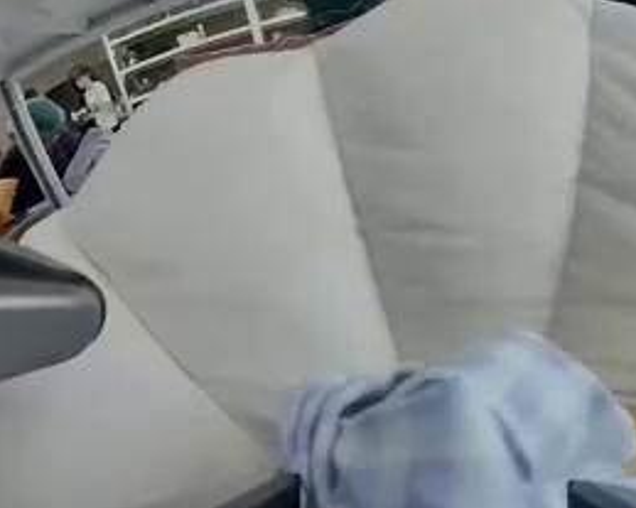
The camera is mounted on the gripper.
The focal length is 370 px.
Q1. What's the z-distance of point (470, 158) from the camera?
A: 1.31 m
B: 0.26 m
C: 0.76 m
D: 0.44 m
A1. B

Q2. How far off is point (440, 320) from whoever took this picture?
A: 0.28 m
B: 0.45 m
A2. A

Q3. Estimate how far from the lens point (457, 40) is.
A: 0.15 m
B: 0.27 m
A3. B

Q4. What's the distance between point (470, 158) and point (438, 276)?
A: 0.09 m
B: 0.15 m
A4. A

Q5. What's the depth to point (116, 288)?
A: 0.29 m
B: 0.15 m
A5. A

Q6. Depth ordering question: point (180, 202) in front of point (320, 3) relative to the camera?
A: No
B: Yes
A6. B

